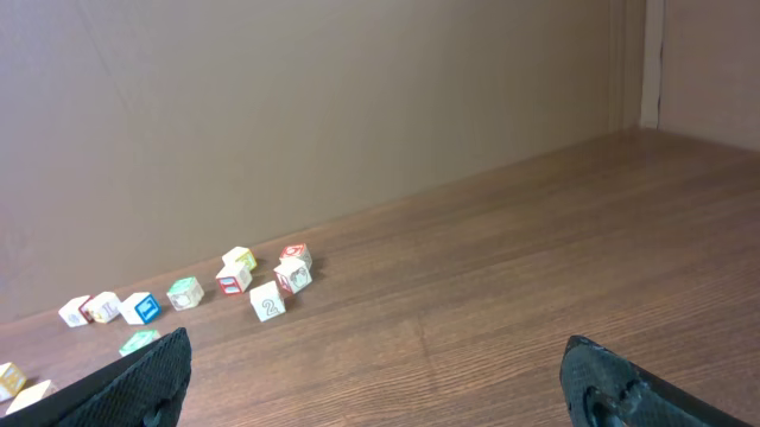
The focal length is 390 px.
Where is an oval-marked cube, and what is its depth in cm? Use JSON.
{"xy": [140, 308], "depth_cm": 49.6}
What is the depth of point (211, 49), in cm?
50.7
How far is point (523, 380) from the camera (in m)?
0.29
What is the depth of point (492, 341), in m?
0.33
